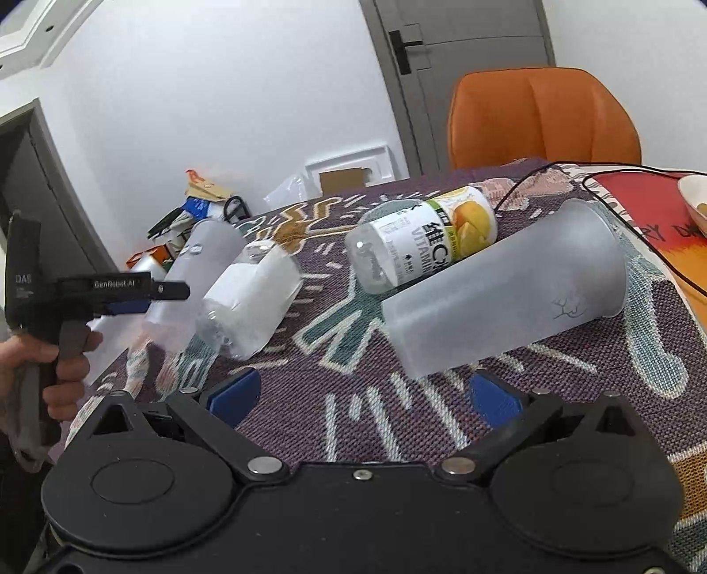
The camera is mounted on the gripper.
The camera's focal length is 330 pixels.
> Compute the depth of the point at <112, 117> in camera coordinates. (in mm)
1524
> camera to the point at <312, 171> longer than camera to the bottle seen at <424, 238>?
yes
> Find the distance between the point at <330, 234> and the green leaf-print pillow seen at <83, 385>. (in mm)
not visible
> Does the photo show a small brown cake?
no
